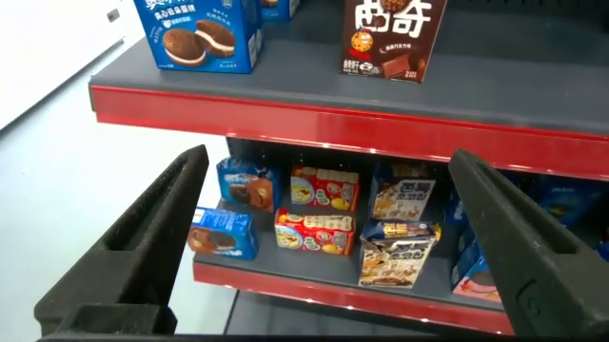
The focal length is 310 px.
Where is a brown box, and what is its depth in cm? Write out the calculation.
Position in the image: (390, 29)
Opposite edges: (342, 35), (434, 41)
Span in the image = √((434 - 342)² + (41 - 35)²) = 92 px
Physical span ≈ 8.8 cm
Depth = focal length · physical span / span in the image = 310 · 8.8 / 92 = 29.7 cm
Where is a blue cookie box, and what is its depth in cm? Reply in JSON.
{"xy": [235, 13], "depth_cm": 29.5}
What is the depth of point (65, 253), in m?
1.220
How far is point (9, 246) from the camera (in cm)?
124.1
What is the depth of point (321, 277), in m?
0.588
